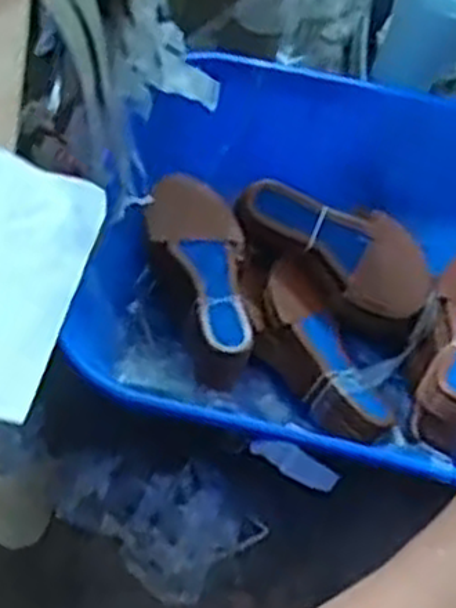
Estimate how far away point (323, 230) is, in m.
1.14
